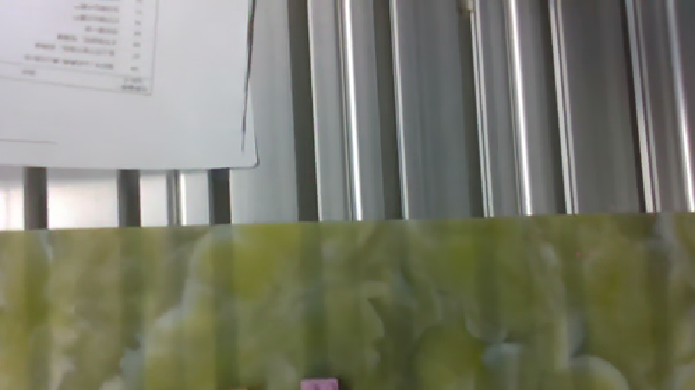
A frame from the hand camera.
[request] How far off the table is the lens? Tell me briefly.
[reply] The camera is at 11.2 inches.
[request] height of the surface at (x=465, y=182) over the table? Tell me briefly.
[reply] Its height is 0.0 inches.
